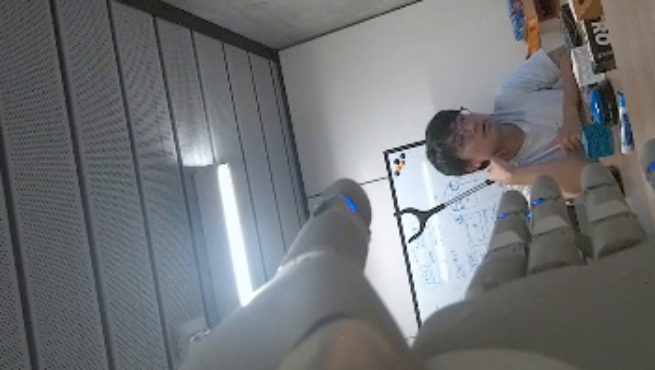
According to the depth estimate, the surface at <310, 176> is 2.68 meters from the camera.
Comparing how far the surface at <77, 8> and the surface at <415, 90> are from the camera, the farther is the surface at <415, 90>.
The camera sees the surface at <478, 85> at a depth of 2.23 meters.
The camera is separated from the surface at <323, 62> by 2.63 meters.
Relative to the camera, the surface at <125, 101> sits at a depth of 1.83 meters.
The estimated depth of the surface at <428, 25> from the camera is 2.34 meters.
